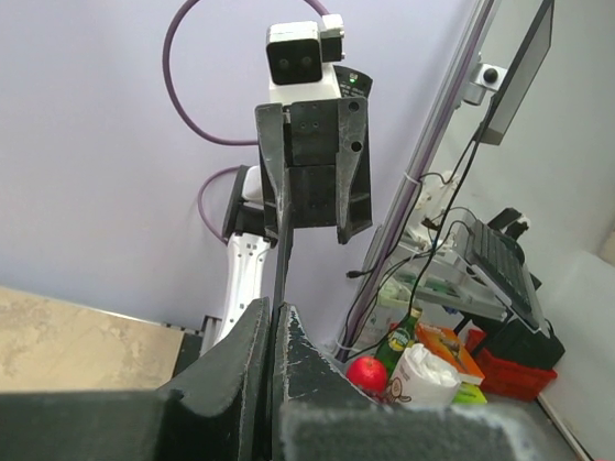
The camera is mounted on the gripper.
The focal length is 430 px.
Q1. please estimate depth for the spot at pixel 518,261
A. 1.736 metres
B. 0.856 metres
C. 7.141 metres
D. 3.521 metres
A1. B

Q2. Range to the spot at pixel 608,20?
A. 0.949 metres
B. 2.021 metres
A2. B

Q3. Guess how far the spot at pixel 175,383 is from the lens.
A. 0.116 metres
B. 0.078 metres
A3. B

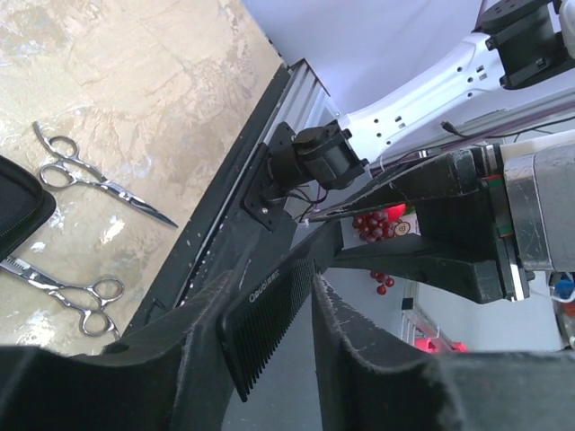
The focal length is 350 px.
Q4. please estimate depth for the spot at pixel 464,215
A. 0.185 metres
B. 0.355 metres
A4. A

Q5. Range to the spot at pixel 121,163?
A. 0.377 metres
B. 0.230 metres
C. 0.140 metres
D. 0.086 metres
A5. A

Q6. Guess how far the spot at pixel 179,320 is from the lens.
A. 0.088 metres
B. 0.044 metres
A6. A

